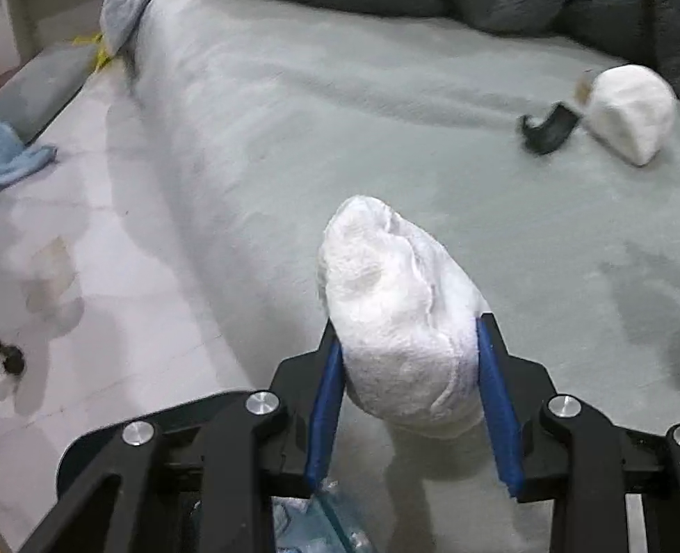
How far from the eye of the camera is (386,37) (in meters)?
0.336

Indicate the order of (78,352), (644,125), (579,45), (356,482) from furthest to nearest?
(78,352)
(579,45)
(644,125)
(356,482)

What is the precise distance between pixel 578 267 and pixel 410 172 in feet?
0.343

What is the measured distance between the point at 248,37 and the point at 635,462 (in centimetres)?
40.5

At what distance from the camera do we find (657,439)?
2.50 inches

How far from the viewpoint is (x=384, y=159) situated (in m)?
0.238

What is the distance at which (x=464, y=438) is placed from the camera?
15.8cm

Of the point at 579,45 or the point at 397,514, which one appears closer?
the point at 397,514

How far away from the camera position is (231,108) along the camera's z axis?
0.294 meters

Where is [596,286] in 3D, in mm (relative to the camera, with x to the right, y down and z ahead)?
(123, 8, 180)

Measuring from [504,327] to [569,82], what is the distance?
0.272 m

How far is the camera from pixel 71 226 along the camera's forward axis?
771 mm

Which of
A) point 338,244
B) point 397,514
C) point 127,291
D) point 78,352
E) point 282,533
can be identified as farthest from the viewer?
point 127,291

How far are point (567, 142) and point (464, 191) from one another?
10.3 cm

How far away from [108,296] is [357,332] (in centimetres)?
72.1

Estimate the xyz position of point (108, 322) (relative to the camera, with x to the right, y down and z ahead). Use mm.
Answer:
(-401, 90, 657)

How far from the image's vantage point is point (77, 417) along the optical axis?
0.557 m

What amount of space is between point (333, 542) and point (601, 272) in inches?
18.68

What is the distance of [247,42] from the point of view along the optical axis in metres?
0.338

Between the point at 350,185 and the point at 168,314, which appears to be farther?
the point at 168,314

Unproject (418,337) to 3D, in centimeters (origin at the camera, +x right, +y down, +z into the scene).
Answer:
(1.9, 1.5, 10.1)

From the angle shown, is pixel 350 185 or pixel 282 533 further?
pixel 282 533

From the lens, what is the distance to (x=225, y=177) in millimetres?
278
